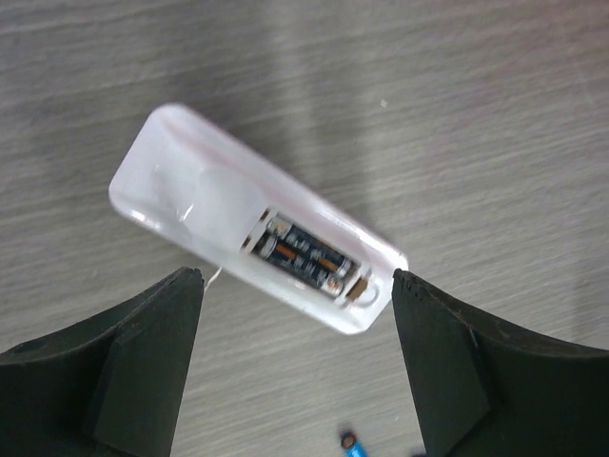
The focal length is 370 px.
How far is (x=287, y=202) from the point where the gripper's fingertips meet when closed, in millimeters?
33

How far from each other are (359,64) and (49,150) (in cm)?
13.1

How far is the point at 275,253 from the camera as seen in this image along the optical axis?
0.159 metres

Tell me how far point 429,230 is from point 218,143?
0.372ft

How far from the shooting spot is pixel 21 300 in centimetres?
16.4

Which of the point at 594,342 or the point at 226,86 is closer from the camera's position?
the point at 226,86

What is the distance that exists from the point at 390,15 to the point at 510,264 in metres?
0.144

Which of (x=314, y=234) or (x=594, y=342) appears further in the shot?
(x=594, y=342)

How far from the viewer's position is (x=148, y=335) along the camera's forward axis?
96mm

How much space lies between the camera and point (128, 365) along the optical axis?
0.278 feet

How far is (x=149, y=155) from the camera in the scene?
138 mm

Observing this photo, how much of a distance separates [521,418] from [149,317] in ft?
0.279

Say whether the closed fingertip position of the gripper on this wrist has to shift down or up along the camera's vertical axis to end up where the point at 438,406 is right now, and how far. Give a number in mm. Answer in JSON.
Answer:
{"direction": "down", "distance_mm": 29}

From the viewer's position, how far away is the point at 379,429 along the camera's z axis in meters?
0.230

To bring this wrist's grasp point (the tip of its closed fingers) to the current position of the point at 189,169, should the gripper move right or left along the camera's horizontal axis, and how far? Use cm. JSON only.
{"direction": "left", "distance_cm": 4.1}

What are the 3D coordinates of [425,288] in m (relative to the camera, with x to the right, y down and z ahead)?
(0.037, 0.018, 0.115)

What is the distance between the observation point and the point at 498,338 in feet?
0.253

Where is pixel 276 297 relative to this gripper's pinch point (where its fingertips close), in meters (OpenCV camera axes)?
(-0.011, 0.015, 0.038)

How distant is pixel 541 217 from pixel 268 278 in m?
0.152

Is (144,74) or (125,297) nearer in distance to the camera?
(144,74)

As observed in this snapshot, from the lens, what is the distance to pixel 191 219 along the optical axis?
14.6cm

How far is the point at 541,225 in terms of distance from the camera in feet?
0.666

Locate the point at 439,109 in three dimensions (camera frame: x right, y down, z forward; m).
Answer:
(0.062, -0.056, 0.171)

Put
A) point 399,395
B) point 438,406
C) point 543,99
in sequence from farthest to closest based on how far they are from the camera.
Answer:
point 399,395
point 543,99
point 438,406

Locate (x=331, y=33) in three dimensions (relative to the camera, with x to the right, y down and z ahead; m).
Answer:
(0.011, -0.081, 0.153)

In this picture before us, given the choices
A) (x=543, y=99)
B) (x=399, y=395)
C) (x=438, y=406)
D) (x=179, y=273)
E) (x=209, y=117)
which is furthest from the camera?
(x=399, y=395)

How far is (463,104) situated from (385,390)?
16.3cm
